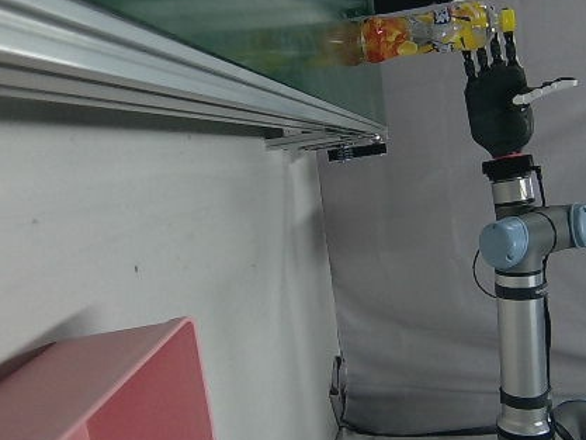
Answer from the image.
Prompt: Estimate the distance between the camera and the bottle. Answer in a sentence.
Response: It's roughly 1032 millimetres from the lens.

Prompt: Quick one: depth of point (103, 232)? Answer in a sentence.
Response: Its depth is about 576 millimetres.

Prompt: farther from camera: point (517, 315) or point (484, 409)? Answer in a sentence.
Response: I'd go with point (484, 409).

